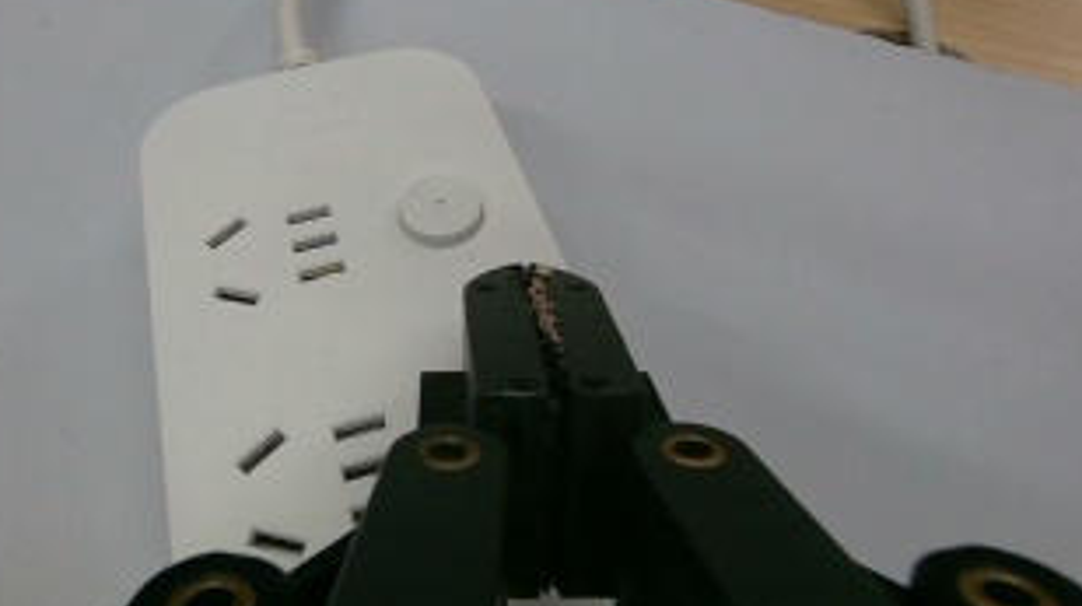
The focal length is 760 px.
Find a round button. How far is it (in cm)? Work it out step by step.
Location: (442, 211)
Edges: (397, 211), (481, 211)
Size in the image = 481 − 397 = 84 px
Actual size ≈ 1.4 cm
Depth = focal length × actual size ÷ size in the image = 760 × 1.4 ÷ 84 = 12.7 cm
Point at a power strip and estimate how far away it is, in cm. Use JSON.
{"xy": [302, 317], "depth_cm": 12.0}
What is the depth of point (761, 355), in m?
0.150
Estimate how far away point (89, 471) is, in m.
0.139
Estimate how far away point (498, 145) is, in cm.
14.1
